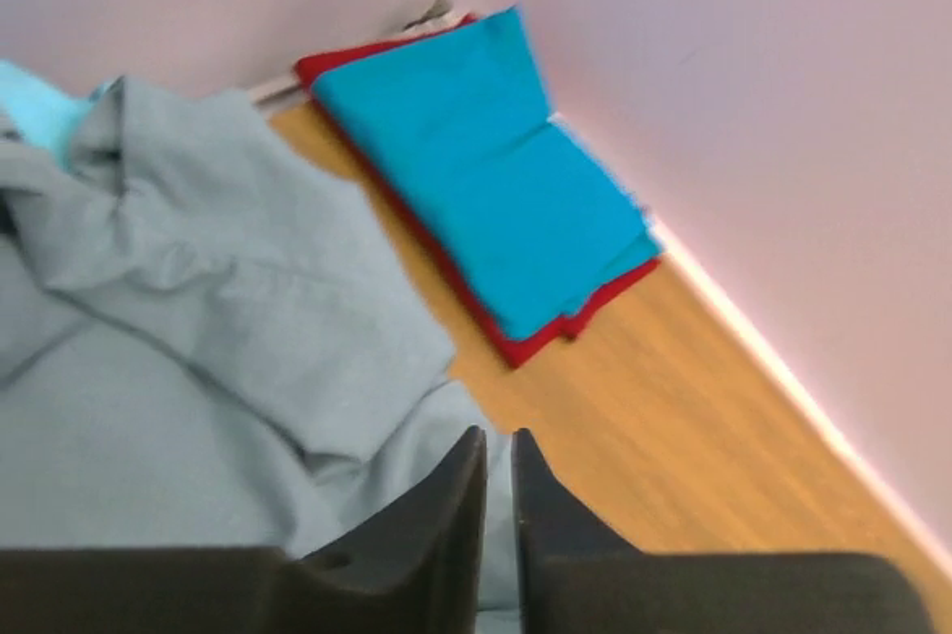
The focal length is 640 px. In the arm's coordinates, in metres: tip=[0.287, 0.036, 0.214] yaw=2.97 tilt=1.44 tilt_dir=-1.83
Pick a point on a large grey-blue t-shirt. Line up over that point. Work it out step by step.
Large grey-blue t-shirt: pixel (179, 325)
Spot straight below the gripper: (254, 589)
Error right in the picture: about -0.066 m
Error up in the picture: about 0.078 m
Picture right, in the arm's axes = (cos(yaw), sin(yaw)) = (cos(2.97), sin(2.97)) = (-0.985, 0.171)
Picture up, in the arm's axes = (-sin(yaw), cos(yaw)) = (-0.171, -0.985)
Move = error right * picture right + error up * picture up = -0.066 * (-0.985, 0.171) + 0.078 * (-0.171, -0.985) = (0.052, -0.088) m
Target = tip + move = (0.287, 0.036) + (0.052, -0.088) = (0.339, -0.052) m
Length of the move = sqrt(0.052^2 + (-0.088)^2) = 0.102 m
Lined up to begin with (within 0.02 m)? 0.102 >= 0.02, so no
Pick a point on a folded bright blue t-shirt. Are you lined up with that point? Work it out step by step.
Folded bright blue t-shirt: pixel (487, 179)
Spot straight below the gripper: (254, 589)
Error right in the picture: about 0.096 m
Error up in the picture: about 0.296 m
Picture right, in the arm's axes = (cos(yaw), sin(yaw)) = (cos(2.97), sin(2.97)) = (-0.985, 0.171)
Picture up, in the arm's axes = (-sin(yaw), cos(yaw)) = (-0.171, -0.985)
Move = error right * picture right + error up * picture up = 0.096 * (-0.985, 0.171) + 0.296 * (-0.171, -0.985) = (-0.145, -0.275) m
Target = tip + move = (0.287, 0.036) + (-0.145, -0.275) = (0.142, -0.239) m
Length of the move = sqrt((-0.145)^2 + (-0.275)^2) = 0.311 m
Lined up (within 0.02 m)? 0.311 >= 0.02, so no
